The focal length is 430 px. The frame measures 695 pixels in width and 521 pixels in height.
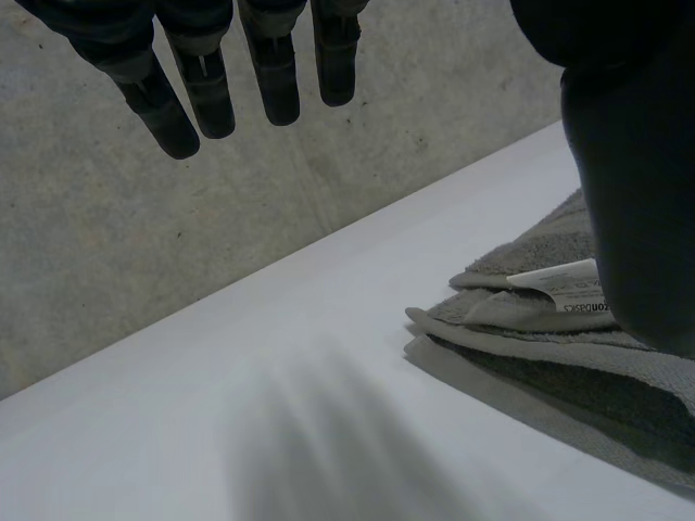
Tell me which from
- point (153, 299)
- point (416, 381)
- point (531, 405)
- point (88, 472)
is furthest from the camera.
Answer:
point (153, 299)

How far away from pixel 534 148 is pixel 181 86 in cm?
55.1

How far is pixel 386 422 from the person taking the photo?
229 millimetres

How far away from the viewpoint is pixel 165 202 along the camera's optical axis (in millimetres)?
601

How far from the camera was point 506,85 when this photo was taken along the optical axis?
777 mm

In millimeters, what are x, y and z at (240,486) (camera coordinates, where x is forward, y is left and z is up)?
(225, 57, -119)

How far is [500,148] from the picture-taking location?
2.619 ft

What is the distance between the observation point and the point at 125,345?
1.876ft

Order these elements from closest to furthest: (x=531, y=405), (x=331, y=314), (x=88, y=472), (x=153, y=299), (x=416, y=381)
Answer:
1. (x=531, y=405)
2. (x=416, y=381)
3. (x=88, y=472)
4. (x=331, y=314)
5. (x=153, y=299)

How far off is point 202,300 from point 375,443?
47.8 cm

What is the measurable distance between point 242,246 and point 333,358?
0.382 meters

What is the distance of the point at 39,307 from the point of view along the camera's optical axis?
0.568 m

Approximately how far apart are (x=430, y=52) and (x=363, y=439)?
67.0 centimetres

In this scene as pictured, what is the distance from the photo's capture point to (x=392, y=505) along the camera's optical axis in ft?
0.590

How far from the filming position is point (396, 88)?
0.698m

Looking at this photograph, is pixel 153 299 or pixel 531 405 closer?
pixel 531 405

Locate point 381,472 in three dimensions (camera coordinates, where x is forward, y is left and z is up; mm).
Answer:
(198, -15, -98)

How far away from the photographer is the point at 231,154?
62.2 centimetres

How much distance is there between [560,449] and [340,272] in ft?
1.101

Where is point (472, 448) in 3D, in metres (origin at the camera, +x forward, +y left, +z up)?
(0.191, -0.056, -0.084)

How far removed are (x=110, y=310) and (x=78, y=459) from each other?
1.037 feet

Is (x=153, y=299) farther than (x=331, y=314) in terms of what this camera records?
Yes
